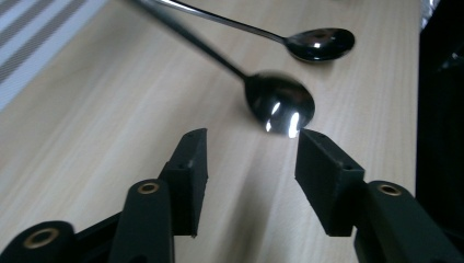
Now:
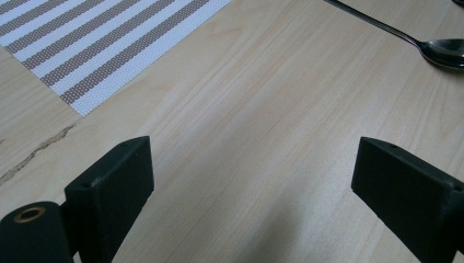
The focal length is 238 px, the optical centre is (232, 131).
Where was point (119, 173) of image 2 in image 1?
on the gripper
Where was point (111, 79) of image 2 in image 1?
out of view
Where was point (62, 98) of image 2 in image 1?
out of view
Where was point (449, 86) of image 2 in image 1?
[316, 78]
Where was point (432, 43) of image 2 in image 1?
[294, 37]
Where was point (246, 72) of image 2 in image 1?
[102, 118]
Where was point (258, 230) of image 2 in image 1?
out of view
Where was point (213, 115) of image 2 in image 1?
[65, 183]
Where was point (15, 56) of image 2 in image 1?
out of view
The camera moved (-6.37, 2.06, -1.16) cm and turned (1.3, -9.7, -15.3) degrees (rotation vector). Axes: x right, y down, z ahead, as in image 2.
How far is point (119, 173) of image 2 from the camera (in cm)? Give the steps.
Match in image 1: it moves with the camera, so can't triangulate
Depth by eye: about 7.2 cm
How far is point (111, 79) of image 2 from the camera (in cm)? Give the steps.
Match in image 1: out of view, so can't triangulate
Depth by eye: about 16.9 cm
